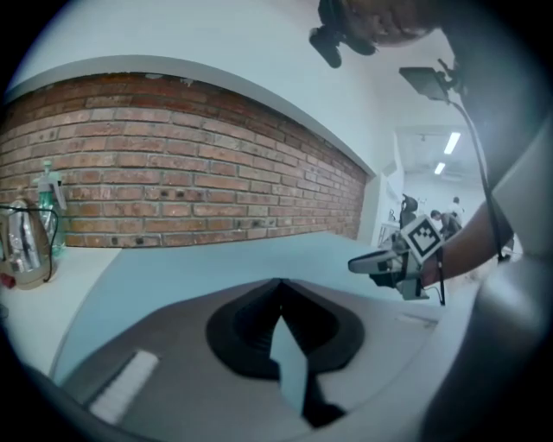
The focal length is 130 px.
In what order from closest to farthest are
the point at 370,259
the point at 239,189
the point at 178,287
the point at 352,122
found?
the point at 370,259 → the point at 178,287 → the point at 239,189 → the point at 352,122

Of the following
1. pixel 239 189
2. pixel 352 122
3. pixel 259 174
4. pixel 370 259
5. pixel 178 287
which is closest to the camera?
pixel 370 259

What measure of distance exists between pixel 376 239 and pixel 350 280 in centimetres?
170.2

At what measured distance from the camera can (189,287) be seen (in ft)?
0.860

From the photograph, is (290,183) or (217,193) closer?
(217,193)

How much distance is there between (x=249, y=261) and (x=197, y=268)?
6.73 inches

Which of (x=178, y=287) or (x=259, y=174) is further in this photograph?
(x=259, y=174)

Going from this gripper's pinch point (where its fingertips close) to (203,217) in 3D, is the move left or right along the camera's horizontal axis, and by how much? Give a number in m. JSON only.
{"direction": "left", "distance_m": 0.303}

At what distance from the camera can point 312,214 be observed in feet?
2.935

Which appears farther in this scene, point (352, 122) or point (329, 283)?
point (352, 122)

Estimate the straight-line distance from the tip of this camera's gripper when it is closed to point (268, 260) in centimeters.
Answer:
36.7

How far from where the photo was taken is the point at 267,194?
0.647 m

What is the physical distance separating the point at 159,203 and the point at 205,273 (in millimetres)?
308

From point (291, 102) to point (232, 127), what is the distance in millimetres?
280

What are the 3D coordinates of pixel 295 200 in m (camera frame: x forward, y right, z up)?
(0.772, 0.112, 0.104)

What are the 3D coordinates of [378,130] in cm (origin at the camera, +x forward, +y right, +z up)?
(125.5, 131.8, 113.6)

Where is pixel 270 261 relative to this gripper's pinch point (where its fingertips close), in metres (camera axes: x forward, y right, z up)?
(0.349, -0.031, -0.102)

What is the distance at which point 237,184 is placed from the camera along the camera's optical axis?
54.5 centimetres

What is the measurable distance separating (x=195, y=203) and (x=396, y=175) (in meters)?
3.772

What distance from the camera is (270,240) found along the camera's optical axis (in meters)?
0.674

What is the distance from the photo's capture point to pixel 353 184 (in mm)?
1251

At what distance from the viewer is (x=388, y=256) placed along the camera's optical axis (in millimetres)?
211

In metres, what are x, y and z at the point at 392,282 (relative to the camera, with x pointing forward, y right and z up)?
(0.215, 0.254, -0.142)

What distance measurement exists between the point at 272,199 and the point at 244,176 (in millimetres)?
190

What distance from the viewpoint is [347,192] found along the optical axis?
1.186 metres

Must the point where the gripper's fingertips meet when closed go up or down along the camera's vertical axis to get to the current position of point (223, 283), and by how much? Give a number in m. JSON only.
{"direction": "down", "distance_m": 0.117}

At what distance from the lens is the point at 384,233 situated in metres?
2.633
